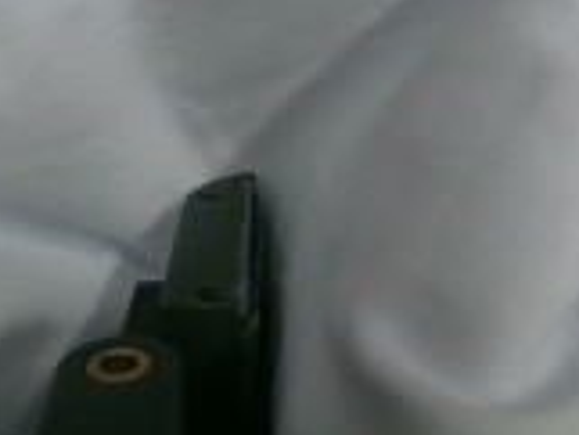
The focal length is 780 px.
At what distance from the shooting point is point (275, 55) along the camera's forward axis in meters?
0.126

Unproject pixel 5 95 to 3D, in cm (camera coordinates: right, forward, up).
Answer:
(-4.3, 11.7, 1.9)

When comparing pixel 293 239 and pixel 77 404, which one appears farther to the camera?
pixel 293 239

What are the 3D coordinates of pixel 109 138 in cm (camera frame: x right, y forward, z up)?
(-2.7, 11.8, 1.2)

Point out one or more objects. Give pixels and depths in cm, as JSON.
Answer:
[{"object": "cloth", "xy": [52, 30], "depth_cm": 12.2}]

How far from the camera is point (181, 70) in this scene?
0.408 ft

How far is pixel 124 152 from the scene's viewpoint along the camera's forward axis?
0.385 ft

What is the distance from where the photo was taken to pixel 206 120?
12.2 centimetres

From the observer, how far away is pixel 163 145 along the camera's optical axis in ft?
0.391

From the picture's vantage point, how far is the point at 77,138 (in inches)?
4.61

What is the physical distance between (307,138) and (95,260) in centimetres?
3.5

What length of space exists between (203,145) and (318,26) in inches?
1.09

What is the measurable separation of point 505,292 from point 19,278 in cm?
6.8

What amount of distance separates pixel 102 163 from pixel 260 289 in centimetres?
3.8

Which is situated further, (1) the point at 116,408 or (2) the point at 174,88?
(2) the point at 174,88

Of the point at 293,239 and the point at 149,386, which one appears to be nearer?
the point at 149,386

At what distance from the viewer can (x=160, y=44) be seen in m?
0.125

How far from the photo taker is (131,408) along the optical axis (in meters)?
0.070
